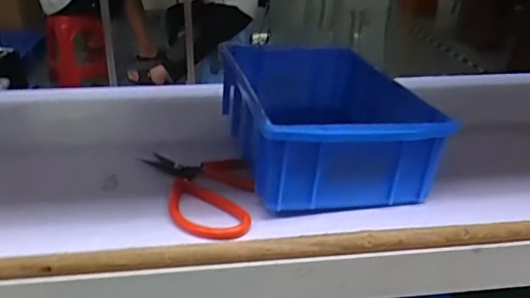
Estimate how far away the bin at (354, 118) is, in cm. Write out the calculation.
Edge pixels: (230, 128), (458, 128)
Physical size ≈ 18.3 cm
Size in pixels = 458 - 230 = 228 px
Focal length ≈ 520 px
Depth = focal length × physical size / size in pixels = 520 × 18.3 / 228 = 41.7 cm
